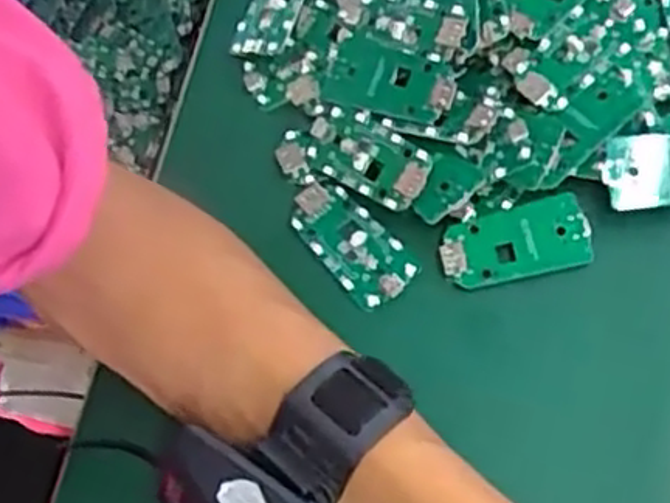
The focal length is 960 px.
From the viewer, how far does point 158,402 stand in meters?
0.380

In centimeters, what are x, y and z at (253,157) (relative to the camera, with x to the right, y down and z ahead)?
(-3.8, -4.4, 45.9)

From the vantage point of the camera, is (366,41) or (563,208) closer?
(563,208)

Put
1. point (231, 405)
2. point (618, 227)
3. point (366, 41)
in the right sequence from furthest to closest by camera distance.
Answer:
point (366, 41) → point (618, 227) → point (231, 405)

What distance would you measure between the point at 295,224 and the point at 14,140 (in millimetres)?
137

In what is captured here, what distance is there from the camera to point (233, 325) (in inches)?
14.04

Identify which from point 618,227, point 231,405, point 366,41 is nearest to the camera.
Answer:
point 231,405

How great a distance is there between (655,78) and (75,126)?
245mm

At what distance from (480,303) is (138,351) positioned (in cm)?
14.3

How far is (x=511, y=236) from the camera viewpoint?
1.352 ft

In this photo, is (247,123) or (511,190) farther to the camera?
(247,123)

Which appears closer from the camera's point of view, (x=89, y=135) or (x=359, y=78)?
(x=89, y=135)

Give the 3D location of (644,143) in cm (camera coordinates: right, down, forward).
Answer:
(13.3, -4.6, 40.9)

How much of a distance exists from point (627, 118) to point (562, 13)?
58 mm

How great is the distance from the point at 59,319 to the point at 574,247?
0.213 m

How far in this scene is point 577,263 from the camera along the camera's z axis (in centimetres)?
40.8

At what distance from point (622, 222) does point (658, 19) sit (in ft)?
0.314

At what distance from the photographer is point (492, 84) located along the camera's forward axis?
43.9 cm

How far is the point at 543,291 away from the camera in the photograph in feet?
1.337

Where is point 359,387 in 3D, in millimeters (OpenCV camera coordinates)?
(8, 47, 336)

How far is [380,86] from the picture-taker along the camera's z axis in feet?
1.440

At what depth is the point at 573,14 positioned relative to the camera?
42.8 centimetres

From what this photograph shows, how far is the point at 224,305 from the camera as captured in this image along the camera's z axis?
14.05 inches
